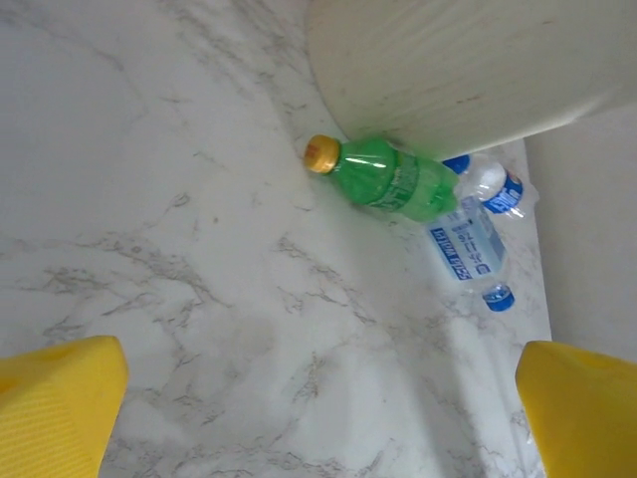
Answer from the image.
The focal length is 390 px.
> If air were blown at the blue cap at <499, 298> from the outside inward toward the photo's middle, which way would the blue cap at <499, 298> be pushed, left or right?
Left.
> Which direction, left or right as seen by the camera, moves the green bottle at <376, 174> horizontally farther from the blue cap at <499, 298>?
Left.
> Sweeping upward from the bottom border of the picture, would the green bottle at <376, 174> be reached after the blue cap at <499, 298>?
Yes.
